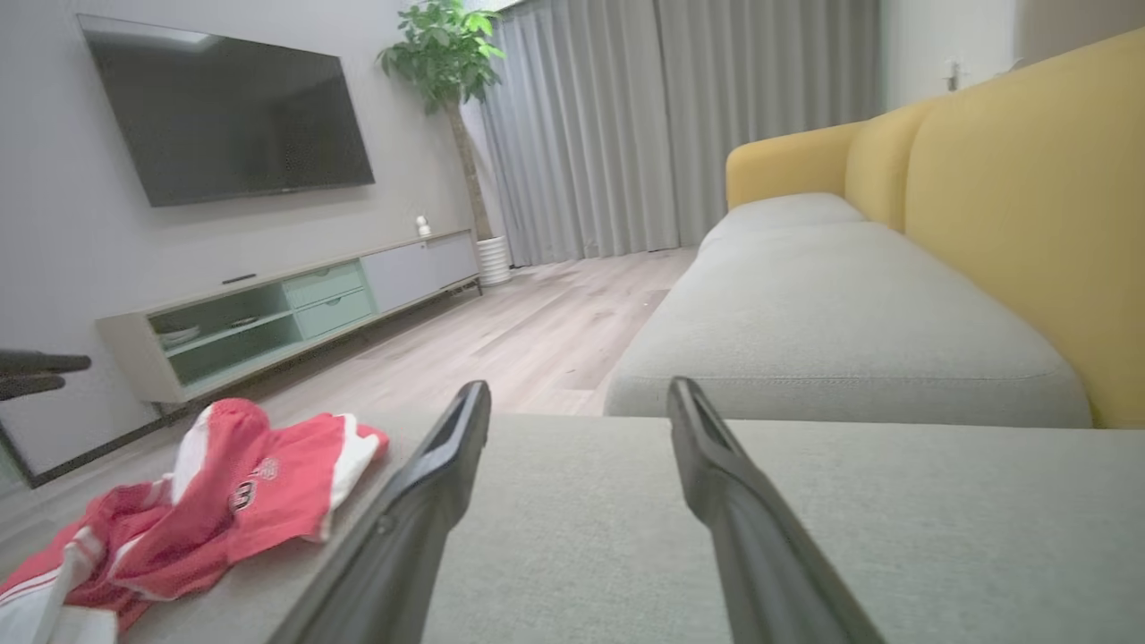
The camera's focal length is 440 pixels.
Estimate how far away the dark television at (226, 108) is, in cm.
205.5
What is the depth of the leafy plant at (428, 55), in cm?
308.4
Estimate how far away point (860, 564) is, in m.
0.229
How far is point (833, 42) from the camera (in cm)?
284.0
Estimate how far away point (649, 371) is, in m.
0.639
